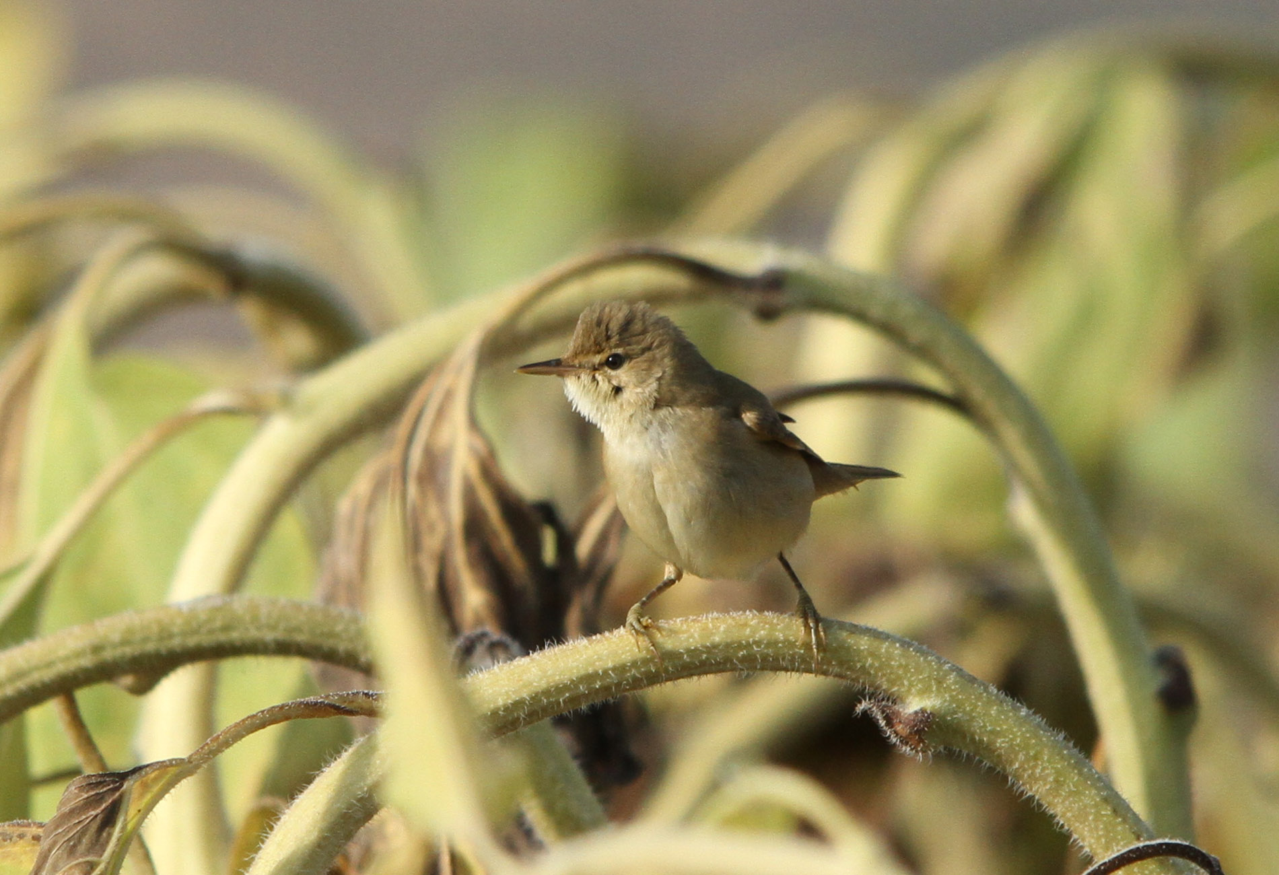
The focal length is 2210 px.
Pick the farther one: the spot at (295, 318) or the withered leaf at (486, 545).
The spot at (295, 318).

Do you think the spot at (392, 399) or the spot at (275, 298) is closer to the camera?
The spot at (392, 399).

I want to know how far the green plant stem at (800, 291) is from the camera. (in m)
0.506 m.

